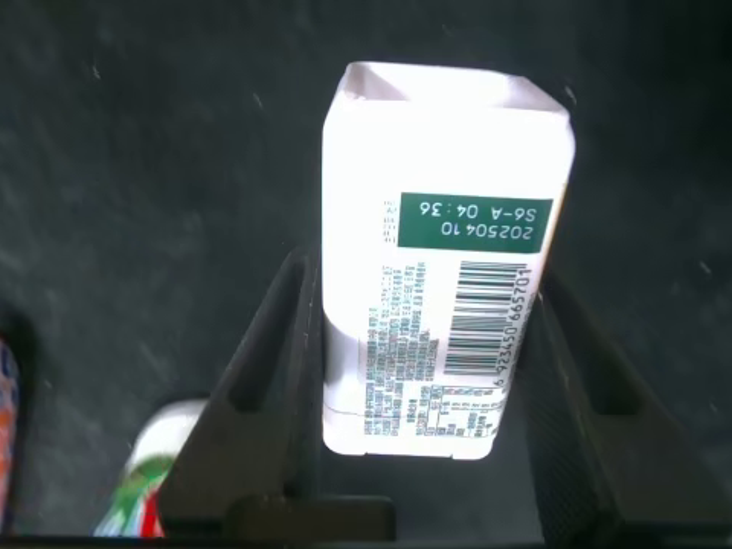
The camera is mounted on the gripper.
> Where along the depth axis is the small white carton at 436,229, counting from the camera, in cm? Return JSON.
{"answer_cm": 9.3}
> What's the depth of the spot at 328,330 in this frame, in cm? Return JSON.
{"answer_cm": 11.0}
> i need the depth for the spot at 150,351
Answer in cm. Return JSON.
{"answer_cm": 16.5}
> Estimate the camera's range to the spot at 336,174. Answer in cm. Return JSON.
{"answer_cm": 9.0}
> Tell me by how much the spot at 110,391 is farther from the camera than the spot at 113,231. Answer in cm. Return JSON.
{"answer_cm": 3.7}
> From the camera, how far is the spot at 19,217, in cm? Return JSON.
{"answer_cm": 13.8}
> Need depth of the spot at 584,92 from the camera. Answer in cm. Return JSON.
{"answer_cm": 11.2}
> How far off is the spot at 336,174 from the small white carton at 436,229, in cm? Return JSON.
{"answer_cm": 2.1}
